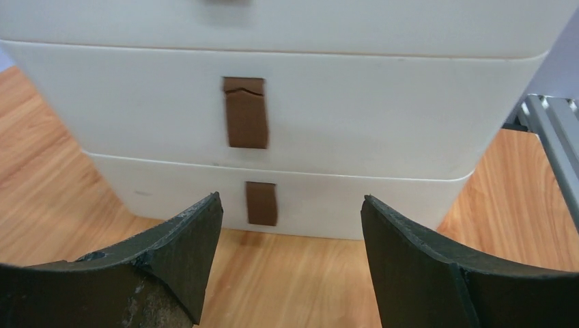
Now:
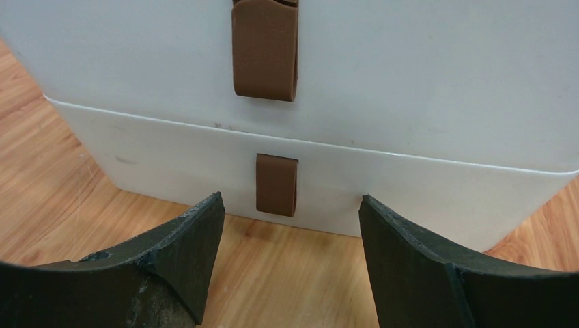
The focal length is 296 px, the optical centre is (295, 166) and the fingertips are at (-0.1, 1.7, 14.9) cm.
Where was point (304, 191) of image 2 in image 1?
[282, 206]
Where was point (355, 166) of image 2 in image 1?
[319, 185]
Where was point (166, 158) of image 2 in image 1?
[176, 189]
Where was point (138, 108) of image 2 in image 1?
[156, 155]
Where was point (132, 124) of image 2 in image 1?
[150, 167]
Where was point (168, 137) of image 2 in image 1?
[177, 174]
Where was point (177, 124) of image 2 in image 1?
[185, 165]
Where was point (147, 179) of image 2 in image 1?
[159, 206]
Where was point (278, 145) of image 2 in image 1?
[261, 175]
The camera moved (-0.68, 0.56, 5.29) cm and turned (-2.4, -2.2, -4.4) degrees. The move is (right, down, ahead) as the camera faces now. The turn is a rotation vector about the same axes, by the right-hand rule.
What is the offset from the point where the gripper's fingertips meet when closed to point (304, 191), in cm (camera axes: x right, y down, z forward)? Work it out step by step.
Match in image 1: (282, 206)
Lens distortion: small, but the parallax is too slight for a reliable depth
Depth ≈ 15.5 cm
Right of the camera = (x − centre x) × depth ÷ focal length = (304 − 295) × 15.5 ÷ 296 = 0.5 cm
Down from the camera = (y − centre y) × depth ÷ focal length = (191 − 166) × 15.5 ÷ 296 = 1.3 cm
Offset = (right, down, depth) − fingertips = (0.5, 1.3, 15.5) − (-0.1, 1.7, 14.9) = (0.6, -0.4, 0.6) cm
Between the fingers? maybe
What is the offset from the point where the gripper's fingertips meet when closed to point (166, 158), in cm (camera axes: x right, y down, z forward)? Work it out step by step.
Match in image 1: (176, 189)
Lens distortion: small
With the camera's turn undone = (176, 189) rotated by (2.4, 2.2, 4.4) degrees = (188, 168)
Shift in x = 188 − 166 = 22 px
Pixels from centre = 188 − 295 = -107 px
Depth = (focal length × move right − pixels from centre × move ahead) ÷ shift = (296 × (-0.68) − (-107) × 5.29) ÷ 22 = (-201.28 − (-566.03)) ÷ 22 = 364.75 ÷ 22 = 16.6 cm
Right of the camera = (x − centre x) × depth ÷ focal length = (166 − 295) × 16.6 ÷ 296 = -7.2 cm
Down from the camera = (y − centre y) × depth ÷ focal length = (158 − 166) × 16.6 ÷ 296 = -0.4 cm
Offset = (right, down, depth) − fingertips = (-7.2, -0.4, 16.6) − (-0.1, 1.7, 14.9) = (-7.1, -2.1, 1.7) cm
Between the fingers? no
